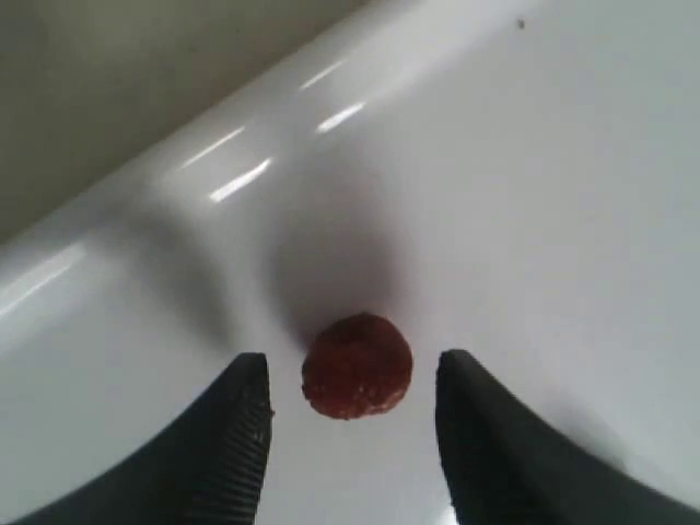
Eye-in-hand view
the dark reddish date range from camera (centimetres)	12
